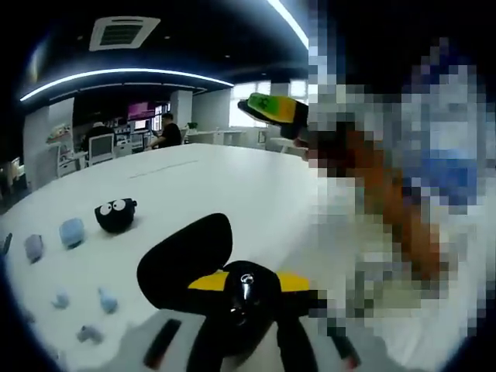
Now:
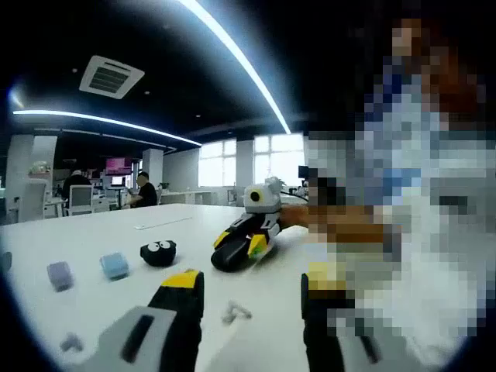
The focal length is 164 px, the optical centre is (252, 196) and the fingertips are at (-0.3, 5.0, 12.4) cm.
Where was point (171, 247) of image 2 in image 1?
[126, 207]
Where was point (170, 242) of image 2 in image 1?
[127, 200]
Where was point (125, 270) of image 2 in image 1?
[80, 237]
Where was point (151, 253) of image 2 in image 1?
[102, 217]
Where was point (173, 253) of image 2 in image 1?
[131, 214]
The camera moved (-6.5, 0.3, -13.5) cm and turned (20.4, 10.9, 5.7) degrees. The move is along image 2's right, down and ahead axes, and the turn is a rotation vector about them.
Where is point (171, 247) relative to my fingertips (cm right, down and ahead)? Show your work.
Same point in image 1: (126, 207)
Lens distortion: too large to triangulate
Estimated depth ≈ 26.7 cm
Right of the camera ≈ -15.0 cm
Down from the camera ≈ 9.4 cm
From the fingertips = (right, down, depth) - fingertips = (-15.0, 9.4, 26.7) - (-0.3, 5.0, 12.4) = (-14.7, 4.4, 14.3) cm
Between the fingers? no
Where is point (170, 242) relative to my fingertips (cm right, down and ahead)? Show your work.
Same point in image 1: (127, 200)
Lens distortion: too large to triangulate
Estimated depth ≈ 27.9 cm
Right of the camera ≈ -15.8 cm
Down from the camera ≈ 8.7 cm
From the fingertips = (right, down, depth) - fingertips = (-15.8, 8.7, 27.9) - (-0.3, 5.0, 12.4) = (-15.5, 3.7, 15.5) cm
Between the fingers? no
